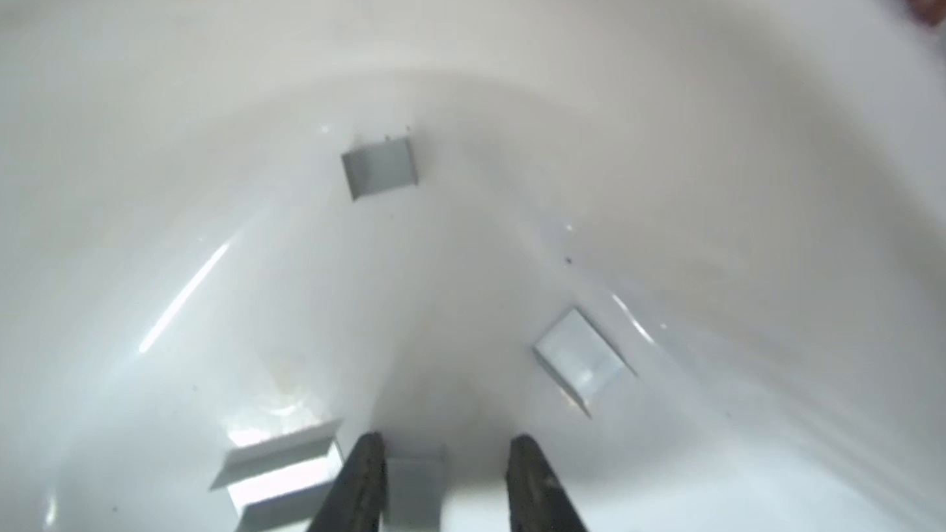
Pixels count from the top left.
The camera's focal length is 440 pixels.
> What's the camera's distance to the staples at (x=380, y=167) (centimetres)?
about 8.9 centimetres
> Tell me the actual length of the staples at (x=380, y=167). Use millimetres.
about 14 millimetres
